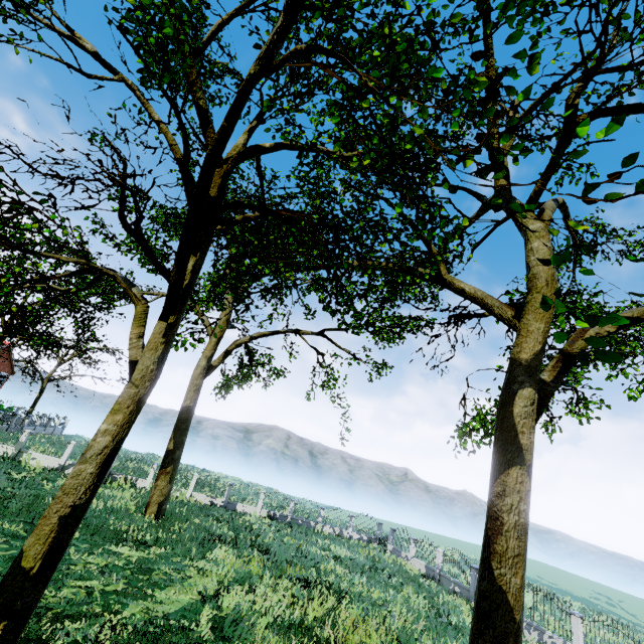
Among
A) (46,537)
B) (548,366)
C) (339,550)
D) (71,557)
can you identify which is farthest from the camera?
(339,550)

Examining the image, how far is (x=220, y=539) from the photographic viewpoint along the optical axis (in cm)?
1811

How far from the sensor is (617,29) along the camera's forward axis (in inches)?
344

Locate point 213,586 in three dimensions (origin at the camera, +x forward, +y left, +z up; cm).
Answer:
(1272, 427, -1043)

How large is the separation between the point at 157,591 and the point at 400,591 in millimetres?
15251

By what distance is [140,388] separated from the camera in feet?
25.1

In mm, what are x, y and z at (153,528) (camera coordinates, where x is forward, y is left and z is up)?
(17547, 9185, -11268)

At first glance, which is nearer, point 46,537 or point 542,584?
point 46,537

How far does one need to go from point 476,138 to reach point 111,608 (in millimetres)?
15062

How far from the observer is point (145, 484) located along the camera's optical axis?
26.2 metres

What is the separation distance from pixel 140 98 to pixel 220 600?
17596mm

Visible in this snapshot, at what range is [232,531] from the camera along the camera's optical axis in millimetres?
22234

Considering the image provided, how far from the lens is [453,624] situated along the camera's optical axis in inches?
655

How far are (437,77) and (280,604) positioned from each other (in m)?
16.6

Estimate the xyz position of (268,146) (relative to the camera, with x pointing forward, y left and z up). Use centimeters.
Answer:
(1093, 183, 596)

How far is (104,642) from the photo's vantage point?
26.6ft

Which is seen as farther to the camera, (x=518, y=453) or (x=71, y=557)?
(x=71, y=557)

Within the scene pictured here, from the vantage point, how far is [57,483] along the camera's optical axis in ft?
68.2

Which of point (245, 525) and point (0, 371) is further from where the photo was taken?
point (0, 371)

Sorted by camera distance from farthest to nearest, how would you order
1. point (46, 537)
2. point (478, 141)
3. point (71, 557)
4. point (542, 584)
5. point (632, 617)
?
point (542, 584) > point (632, 617) > point (71, 557) > point (46, 537) > point (478, 141)

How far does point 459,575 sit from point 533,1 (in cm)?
3599

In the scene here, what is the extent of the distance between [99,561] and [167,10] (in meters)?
16.9

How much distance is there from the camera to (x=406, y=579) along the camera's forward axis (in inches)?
869
